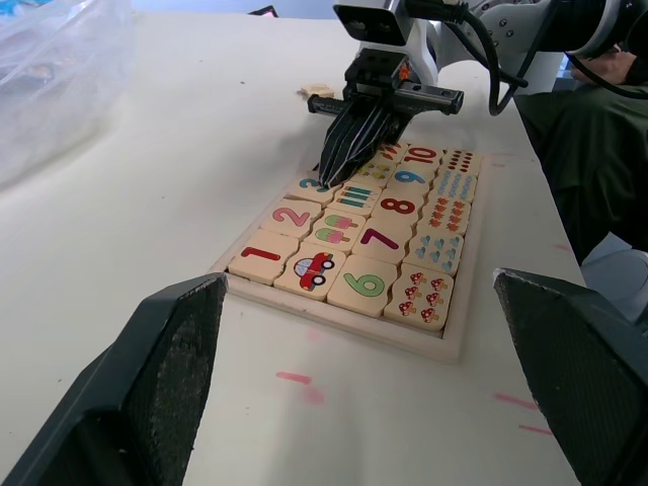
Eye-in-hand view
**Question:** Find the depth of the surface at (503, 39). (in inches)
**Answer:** about 12.4 inches

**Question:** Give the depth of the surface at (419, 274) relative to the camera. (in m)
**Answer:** about 0.208 metres

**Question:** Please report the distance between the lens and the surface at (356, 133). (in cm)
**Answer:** about 27.1 centimetres

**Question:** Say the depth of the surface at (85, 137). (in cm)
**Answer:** about 34.0 centimetres

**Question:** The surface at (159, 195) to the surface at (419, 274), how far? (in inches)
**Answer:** about 7.2 inches

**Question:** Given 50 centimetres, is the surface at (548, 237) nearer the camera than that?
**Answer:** yes

